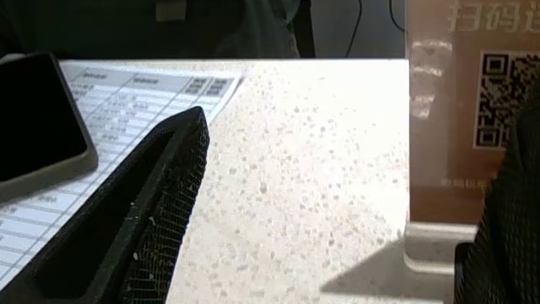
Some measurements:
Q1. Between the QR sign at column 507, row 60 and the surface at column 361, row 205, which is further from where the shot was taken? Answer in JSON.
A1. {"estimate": "surface at column 361, row 205"}

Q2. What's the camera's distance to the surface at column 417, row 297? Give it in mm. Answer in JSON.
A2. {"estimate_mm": 241}

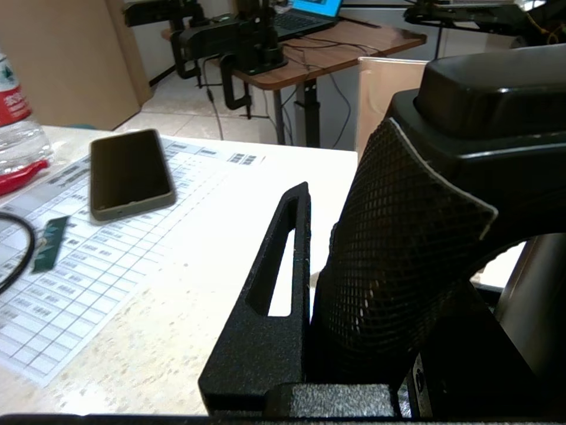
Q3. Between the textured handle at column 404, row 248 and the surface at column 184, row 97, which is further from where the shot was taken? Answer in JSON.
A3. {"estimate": "surface at column 184, row 97"}

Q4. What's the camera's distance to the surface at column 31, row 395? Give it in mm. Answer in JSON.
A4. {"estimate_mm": 243}

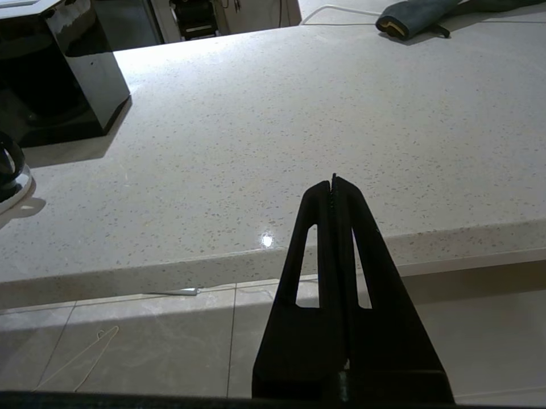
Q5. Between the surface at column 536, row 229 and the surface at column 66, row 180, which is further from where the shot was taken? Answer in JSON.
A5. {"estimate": "surface at column 66, row 180"}

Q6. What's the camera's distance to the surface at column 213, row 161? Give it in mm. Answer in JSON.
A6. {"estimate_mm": 406}

